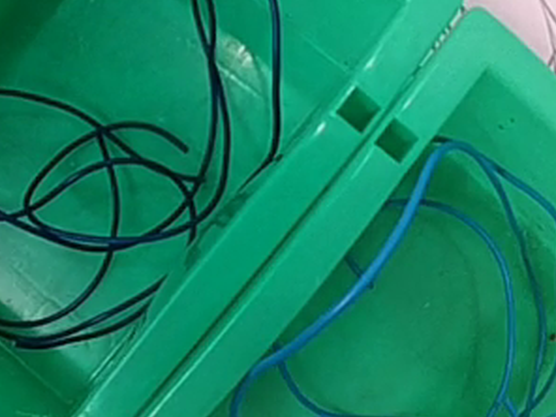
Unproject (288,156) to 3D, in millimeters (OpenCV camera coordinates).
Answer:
(2, -10, 127)

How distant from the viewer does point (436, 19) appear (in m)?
0.129

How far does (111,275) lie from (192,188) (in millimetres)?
38

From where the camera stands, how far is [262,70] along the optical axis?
200mm

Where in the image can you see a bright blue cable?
(485, 299)

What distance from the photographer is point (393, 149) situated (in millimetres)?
128

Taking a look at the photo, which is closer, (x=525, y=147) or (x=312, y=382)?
(x=525, y=147)

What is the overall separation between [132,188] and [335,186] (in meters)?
0.092

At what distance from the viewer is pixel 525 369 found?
20.3 cm

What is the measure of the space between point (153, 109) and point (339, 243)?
3.80 inches

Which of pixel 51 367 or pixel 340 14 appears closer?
pixel 340 14

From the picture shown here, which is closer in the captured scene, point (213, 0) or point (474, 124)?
point (474, 124)

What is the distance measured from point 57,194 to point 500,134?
5.30 inches

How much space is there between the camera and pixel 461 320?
205mm

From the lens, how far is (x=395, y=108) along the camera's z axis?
0.128m

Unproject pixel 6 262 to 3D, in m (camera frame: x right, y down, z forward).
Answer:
(-0.089, 0.018, 0.198)

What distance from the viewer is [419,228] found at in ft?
0.668

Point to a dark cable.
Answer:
[77,213]

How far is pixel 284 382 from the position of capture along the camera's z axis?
20.2cm
